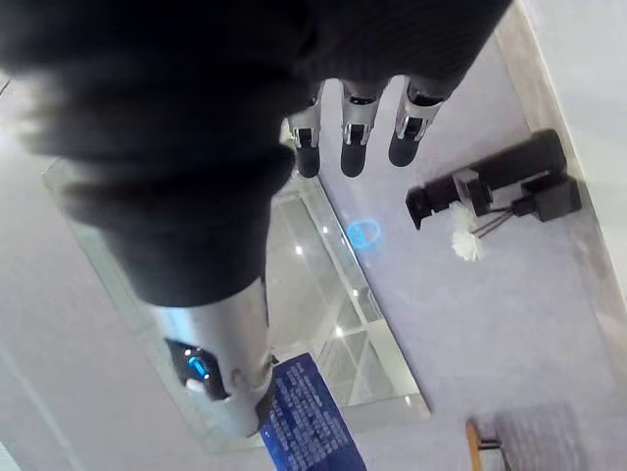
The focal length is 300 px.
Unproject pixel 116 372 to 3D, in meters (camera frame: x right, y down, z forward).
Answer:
(-0.505, 0.334, 0.782)

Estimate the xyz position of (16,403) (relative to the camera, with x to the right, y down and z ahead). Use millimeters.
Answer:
(-966, 524, 956)

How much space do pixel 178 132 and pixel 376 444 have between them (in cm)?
77.5

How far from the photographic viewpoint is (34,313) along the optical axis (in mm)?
803

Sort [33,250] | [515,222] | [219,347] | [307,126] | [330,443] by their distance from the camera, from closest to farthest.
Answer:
[219,347]
[330,443]
[307,126]
[515,222]
[33,250]

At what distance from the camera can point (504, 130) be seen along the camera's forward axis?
423mm

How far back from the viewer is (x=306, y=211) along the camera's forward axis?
1.770 ft

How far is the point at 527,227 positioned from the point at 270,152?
518 millimetres

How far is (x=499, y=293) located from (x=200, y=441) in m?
0.790

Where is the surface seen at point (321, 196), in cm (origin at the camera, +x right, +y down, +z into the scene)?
(2.7, -8.7, 52.3)

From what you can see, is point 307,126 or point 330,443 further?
point 307,126

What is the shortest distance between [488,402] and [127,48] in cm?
69.8

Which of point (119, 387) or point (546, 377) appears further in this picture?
point (119, 387)

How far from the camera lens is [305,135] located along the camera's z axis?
14.7 cm

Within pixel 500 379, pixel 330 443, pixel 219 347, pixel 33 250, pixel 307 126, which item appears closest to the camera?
pixel 219 347

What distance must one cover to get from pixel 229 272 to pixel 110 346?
2.942ft

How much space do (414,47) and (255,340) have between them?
0.241 ft

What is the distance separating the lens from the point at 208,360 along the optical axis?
2.49 inches

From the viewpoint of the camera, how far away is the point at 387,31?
57mm

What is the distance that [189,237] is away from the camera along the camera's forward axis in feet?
0.168

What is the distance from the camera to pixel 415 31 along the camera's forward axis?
58 millimetres

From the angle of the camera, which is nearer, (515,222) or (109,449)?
(515,222)

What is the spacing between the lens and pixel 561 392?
0.505 metres
